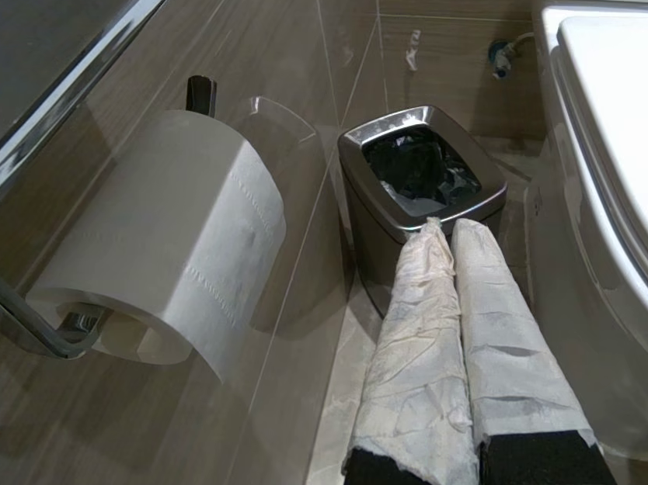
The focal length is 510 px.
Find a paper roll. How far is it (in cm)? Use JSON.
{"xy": [167, 252], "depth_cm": 19.8}
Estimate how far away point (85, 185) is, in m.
0.25
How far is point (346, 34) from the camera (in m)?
0.73
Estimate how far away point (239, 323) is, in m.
0.24
